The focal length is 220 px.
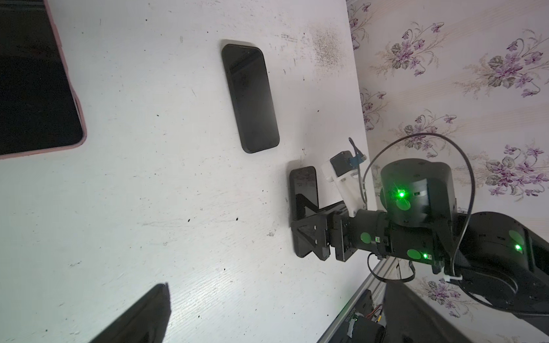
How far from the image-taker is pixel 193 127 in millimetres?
287

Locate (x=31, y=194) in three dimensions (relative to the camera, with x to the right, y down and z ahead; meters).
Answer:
(-0.205, 0.018, 0.192)

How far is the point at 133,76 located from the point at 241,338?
34.7 centimetres

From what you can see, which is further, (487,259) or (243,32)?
(243,32)

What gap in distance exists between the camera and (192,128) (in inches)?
11.31

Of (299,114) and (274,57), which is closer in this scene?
(274,57)

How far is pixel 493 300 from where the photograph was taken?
0.214 m

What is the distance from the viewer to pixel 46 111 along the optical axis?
19.2cm

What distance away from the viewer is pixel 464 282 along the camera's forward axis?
8.77 inches

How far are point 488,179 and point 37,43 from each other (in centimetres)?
80.9

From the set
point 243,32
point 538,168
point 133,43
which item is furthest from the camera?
point 538,168

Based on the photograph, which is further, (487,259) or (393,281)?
(487,259)

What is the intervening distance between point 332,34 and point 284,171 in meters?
0.359

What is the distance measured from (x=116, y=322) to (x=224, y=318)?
27.1 centimetres

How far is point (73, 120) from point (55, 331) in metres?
0.173

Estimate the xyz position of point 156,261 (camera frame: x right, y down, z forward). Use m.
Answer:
(-0.132, 0.094, 0.252)

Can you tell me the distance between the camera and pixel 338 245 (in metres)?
0.321

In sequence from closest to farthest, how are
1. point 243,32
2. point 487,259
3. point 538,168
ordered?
point 487,259 < point 243,32 < point 538,168

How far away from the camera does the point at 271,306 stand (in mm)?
359

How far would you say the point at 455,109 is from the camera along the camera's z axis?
54.2 cm

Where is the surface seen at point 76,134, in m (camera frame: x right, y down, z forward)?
(-0.180, -0.032, 0.205)

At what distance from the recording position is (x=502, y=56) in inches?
18.31

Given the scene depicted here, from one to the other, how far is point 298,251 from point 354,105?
0.393 metres
